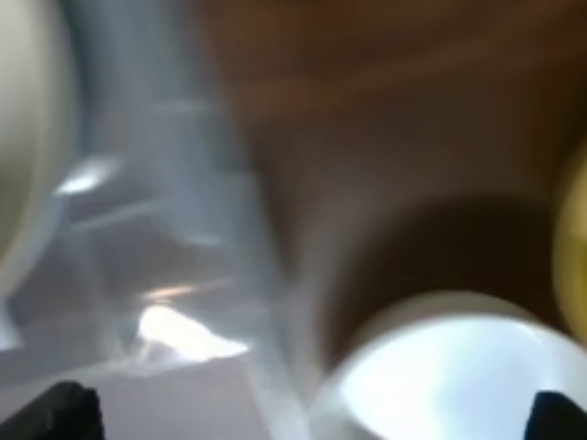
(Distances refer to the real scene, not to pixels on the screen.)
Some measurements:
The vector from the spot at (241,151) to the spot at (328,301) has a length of 72 mm.
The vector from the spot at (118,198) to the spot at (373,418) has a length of 141 mm.
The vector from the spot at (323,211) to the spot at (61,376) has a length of 133 mm.
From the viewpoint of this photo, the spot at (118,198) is 324 mm away.
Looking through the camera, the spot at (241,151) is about 316 mm away.
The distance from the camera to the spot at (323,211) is 323 mm.
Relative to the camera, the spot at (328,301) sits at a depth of 335 mm.
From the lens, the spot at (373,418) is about 350 mm away.
